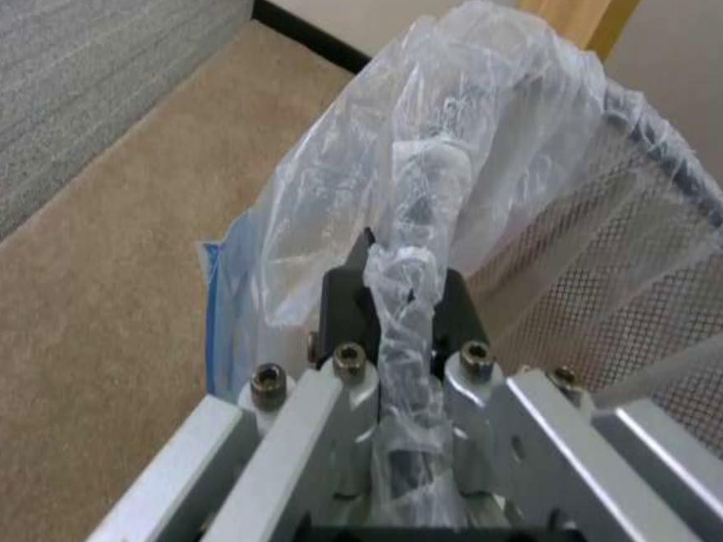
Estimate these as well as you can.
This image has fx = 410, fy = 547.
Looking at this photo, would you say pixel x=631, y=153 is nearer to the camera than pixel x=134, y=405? yes
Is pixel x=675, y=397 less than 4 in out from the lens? no
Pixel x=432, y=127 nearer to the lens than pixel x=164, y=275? yes
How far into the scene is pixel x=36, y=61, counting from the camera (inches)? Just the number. 26.3
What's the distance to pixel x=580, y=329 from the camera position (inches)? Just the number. 8.6
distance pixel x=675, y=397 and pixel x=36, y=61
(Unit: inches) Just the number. 35.8
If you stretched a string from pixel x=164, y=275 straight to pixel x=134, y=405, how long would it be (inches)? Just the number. 5.7
